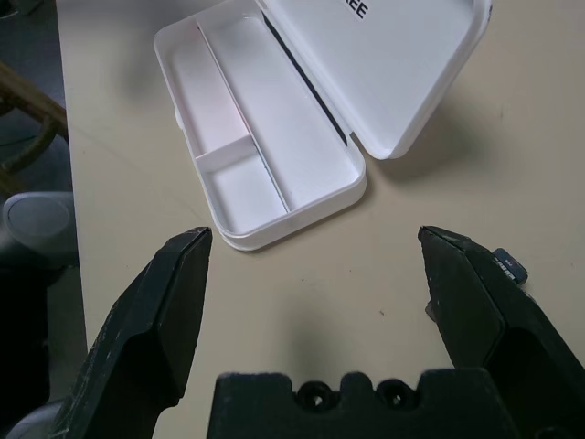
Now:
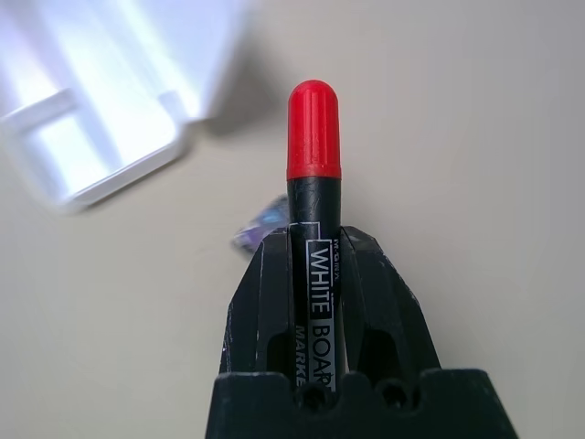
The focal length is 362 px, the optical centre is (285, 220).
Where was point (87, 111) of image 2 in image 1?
[264, 154]
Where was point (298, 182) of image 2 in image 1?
moved
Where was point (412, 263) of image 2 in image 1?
out of view
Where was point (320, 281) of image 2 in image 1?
out of view
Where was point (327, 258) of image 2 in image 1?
moved
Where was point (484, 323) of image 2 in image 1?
out of view
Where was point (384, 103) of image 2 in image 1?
out of view
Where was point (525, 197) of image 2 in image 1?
out of view
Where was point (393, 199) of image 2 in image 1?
out of view
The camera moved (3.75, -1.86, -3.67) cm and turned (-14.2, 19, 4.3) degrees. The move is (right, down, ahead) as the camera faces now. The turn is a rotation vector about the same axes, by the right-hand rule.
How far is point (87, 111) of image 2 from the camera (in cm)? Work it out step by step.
Match in image 1: (264, 154)
Lens distortion: small
Without the rotation = (264, 154) rotated by (14.2, -19, -4.3) degrees = (118, 51)
Disparity in y = 51 - 111 = -60 px
Pixels from centre = 51 - 220 = -169 px
Depth = (focal length * move down - pixels from centre * move ahead) / disparity = (362 * (-1.86) - (-169) * (-3.67)) / (-60) = (-673.32 - 620.23) / (-60) = -1293.55 / (-60) = 21.6 cm
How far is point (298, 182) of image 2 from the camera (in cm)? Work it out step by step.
Match in image 1: it moved, so can't triangulate
Estimated depth: about 11.4 cm
